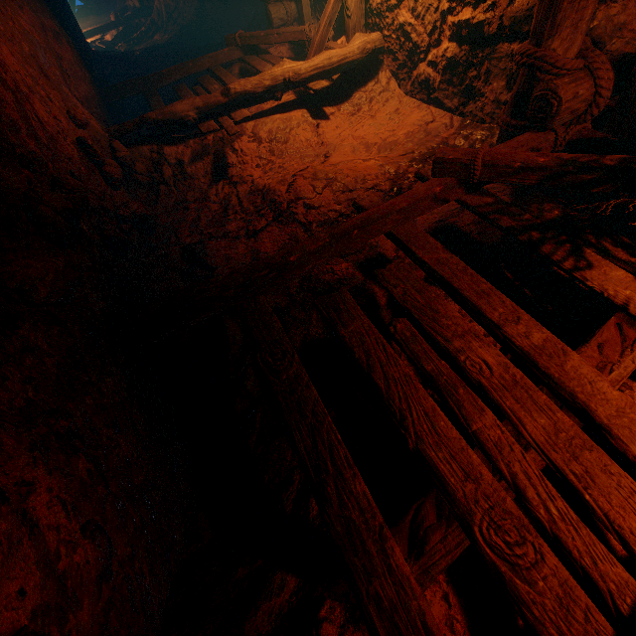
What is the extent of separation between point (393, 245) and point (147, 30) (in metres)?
13.8

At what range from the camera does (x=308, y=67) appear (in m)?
4.71

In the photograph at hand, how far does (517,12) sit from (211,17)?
10911mm

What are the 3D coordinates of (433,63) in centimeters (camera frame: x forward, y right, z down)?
(434, 158, -348)

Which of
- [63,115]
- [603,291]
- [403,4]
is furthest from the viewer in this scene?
[403,4]

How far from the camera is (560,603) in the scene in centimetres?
118

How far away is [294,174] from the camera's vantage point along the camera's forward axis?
12.8 feet

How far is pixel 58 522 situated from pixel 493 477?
1.72m

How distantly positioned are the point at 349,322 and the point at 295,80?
446cm

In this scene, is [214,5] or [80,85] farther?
[214,5]

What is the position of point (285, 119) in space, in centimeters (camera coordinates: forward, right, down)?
(486, -49, -303)

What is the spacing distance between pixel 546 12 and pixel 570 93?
57 cm

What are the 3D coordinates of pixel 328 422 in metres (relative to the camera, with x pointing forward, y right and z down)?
(1.70, 0.06, 0.56)

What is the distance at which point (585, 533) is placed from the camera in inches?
50.8

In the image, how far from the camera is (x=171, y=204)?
443cm

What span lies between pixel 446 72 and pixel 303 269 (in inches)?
153

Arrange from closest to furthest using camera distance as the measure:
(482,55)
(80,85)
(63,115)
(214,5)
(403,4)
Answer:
(63,115) < (482,55) < (403,4) < (80,85) < (214,5)

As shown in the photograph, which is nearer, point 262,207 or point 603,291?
point 603,291

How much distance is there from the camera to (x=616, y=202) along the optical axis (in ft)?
6.31

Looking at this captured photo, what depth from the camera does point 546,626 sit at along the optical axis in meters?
1.15

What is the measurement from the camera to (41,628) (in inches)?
34.3

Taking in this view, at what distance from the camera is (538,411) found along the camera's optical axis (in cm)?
158

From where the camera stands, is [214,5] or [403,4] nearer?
[403,4]
